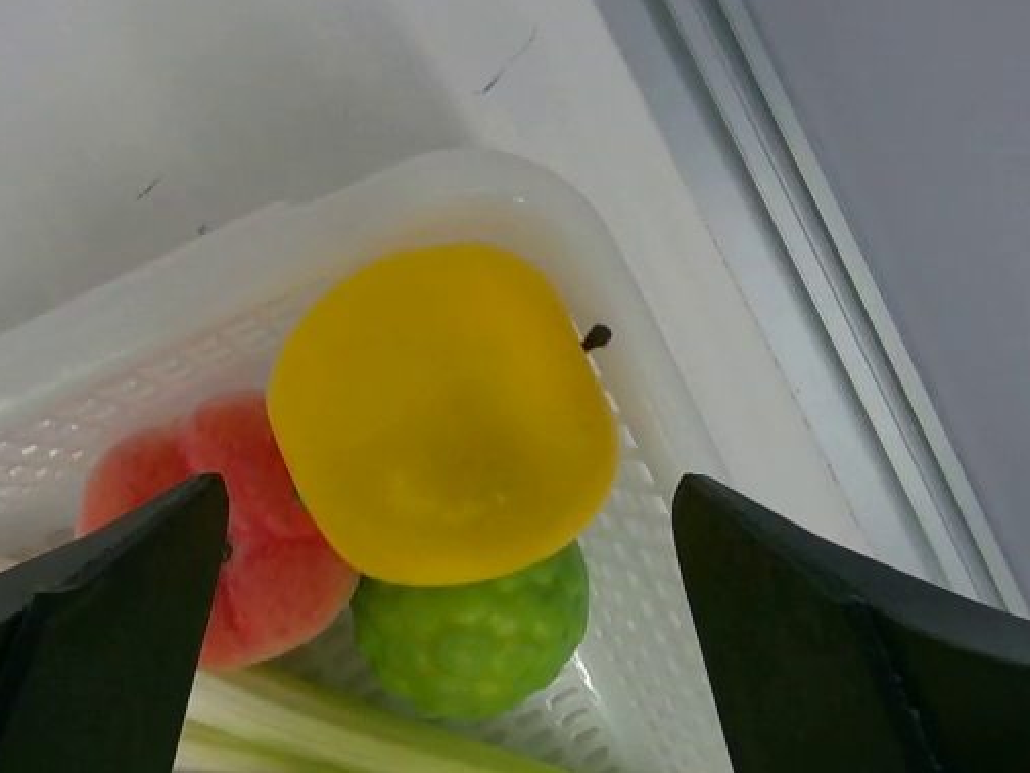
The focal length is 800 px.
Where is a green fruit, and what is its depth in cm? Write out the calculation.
Pixel: (479, 639)
Endpoints: (366, 658), (586, 622)
Apparent size = √((586 − 366)² + (658 − 622)²) = 223 px
True size ≈ 6.5 cm
Depth = focal length × true size ÷ apparent size = 800 × 6.5 ÷ 223 = 23.3 cm
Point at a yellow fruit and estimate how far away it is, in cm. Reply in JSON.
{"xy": [436, 414], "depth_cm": 16.5}
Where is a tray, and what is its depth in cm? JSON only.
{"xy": [409, 187], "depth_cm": 17.1}
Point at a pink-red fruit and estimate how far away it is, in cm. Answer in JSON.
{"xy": [283, 596], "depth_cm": 20.4}
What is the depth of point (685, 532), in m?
0.143
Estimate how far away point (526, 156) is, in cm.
28.4
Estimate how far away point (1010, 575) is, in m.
0.368
